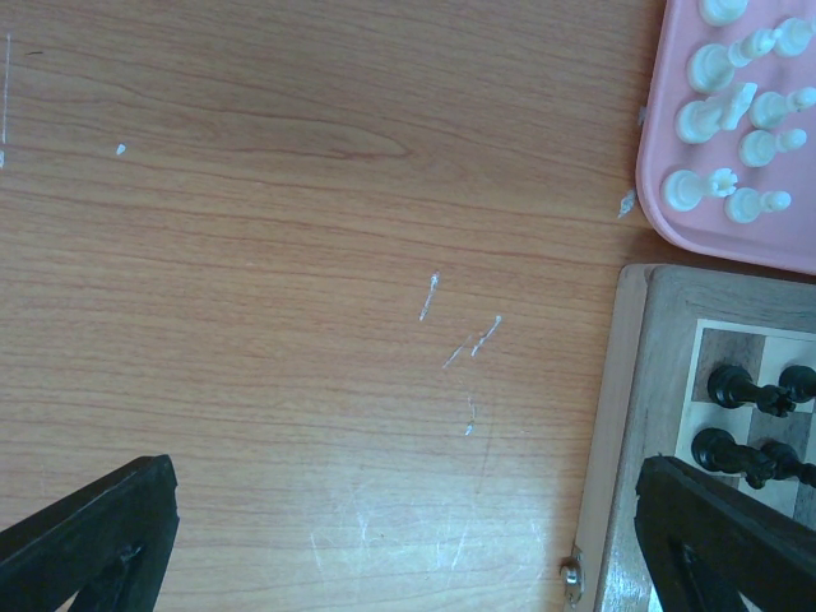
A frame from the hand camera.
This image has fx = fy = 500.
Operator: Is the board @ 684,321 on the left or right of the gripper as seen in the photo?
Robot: Right.
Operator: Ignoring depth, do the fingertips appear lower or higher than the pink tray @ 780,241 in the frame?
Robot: Lower.
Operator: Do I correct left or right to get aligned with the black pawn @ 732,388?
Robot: Right.
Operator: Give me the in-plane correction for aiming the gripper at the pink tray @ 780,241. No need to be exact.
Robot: Right by 172 mm, up by 4 mm.
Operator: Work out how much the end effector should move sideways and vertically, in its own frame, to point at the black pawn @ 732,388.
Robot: Right by 130 mm, down by 40 mm.
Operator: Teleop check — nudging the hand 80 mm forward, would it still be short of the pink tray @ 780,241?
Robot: Yes.
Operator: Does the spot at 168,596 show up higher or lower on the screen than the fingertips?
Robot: Lower.
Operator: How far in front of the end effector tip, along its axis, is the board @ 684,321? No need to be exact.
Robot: 107 mm.
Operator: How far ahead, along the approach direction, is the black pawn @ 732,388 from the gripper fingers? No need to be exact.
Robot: 94 mm.
